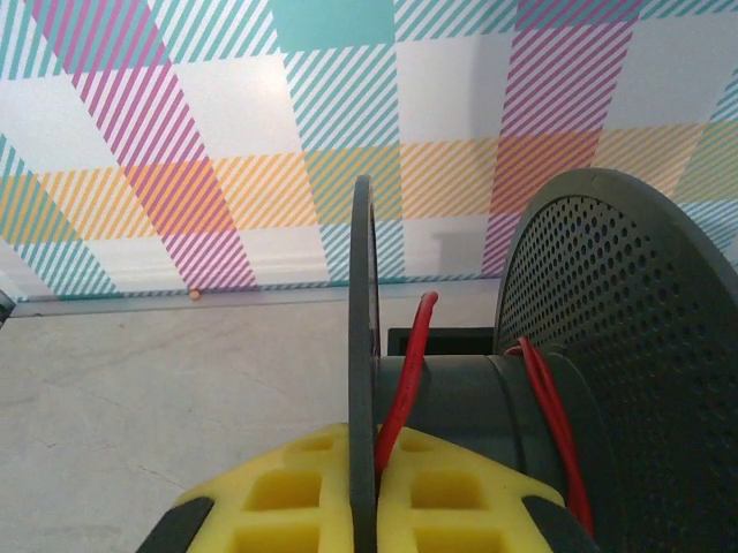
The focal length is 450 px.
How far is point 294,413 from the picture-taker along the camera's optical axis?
0.421 metres

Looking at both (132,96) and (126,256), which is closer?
(132,96)

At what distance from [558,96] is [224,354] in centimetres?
39.4

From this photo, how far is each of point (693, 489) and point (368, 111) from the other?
0.347 metres

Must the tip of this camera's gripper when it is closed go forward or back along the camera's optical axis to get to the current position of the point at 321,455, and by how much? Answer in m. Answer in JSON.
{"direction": "back", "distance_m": 0.017}

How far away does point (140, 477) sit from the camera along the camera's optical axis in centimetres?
39.3

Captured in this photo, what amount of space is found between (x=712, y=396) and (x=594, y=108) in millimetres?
355

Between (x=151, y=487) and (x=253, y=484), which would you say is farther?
(x=151, y=487)

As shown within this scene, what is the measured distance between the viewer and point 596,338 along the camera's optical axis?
12.5 centimetres

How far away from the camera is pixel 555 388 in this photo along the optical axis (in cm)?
13.1

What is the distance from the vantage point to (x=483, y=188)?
43.7 centimetres

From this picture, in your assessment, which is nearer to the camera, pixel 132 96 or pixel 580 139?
pixel 132 96

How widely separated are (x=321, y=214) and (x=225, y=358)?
17.9 centimetres

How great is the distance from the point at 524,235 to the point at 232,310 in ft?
1.316

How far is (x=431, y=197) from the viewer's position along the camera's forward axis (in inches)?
17.55

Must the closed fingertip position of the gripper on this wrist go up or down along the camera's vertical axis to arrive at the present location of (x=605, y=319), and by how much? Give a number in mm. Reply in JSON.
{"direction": "up", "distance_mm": 24}

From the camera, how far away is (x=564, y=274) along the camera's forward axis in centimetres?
14.2

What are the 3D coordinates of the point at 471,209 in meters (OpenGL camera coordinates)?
(0.109, 0.070, -0.456)

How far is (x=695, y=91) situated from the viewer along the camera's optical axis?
36.3 centimetres

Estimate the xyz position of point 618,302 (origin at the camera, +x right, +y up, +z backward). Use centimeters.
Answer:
(6.6, -0.6, -11.5)

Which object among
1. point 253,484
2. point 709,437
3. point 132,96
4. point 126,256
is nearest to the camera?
point 253,484

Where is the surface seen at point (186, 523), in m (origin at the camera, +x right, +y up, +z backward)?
(-0.023, -0.032, -0.058)

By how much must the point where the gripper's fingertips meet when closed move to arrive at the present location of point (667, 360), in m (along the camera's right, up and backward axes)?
(0.066, 0.017, -0.005)

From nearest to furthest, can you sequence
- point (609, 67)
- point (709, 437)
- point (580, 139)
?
point (709, 437) → point (609, 67) → point (580, 139)

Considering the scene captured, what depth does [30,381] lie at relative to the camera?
0.470 metres

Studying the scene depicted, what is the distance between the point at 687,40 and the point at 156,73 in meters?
0.409

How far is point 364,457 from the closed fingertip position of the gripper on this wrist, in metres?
0.028
